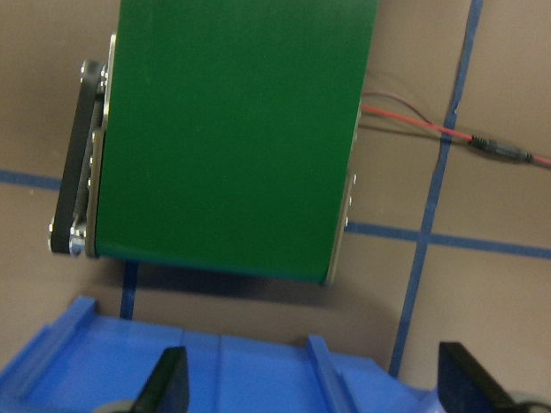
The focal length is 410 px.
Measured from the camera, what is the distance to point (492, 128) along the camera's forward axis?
13.49 inches

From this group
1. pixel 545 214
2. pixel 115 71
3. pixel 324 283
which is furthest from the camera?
pixel 545 214

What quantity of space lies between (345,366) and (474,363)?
0.708 ft

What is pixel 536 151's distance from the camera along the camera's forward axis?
1.148 feet

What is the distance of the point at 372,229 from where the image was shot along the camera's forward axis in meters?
0.347

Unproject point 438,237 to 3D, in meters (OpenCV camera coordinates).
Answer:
(0.141, 0.026, 0.354)

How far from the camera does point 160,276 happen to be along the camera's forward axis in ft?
1.095

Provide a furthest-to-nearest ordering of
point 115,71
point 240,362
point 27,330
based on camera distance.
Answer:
1. point 27,330
2. point 240,362
3. point 115,71

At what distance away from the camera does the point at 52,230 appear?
25.2cm

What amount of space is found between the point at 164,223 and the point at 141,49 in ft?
0.339

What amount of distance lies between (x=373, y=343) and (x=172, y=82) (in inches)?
10.71

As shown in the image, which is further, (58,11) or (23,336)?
(23,336)

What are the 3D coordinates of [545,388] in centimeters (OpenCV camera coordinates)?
(26.0, 17.6, 39.2)

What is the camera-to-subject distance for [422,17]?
1.054 feet

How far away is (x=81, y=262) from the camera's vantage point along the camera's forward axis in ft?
1.070

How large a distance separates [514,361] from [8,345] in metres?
0.442

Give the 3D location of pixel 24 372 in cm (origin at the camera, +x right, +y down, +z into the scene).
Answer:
(-13.9, 9.2, 22.8)

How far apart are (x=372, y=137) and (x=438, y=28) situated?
99mm

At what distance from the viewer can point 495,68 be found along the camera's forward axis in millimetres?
334

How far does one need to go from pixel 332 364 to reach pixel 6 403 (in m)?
0.208

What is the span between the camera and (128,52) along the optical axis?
0.776 feet

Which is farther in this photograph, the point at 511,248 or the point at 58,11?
the point at 511,248
